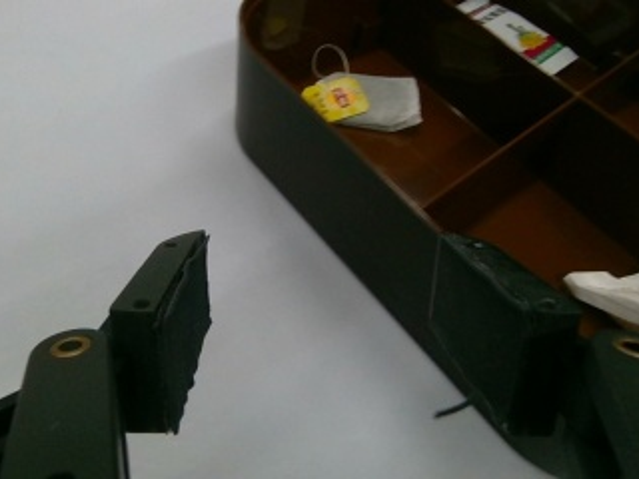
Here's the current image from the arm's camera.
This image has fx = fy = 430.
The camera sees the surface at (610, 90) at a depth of 25.2 centimeters.
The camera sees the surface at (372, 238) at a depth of 17.0 centimeters.
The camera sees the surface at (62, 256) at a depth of 17.5 centimeters.
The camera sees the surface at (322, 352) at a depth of 17.8 centimeters.
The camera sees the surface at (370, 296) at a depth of 19.5 centimeters.
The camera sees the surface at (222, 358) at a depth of 16.9 centimeters.
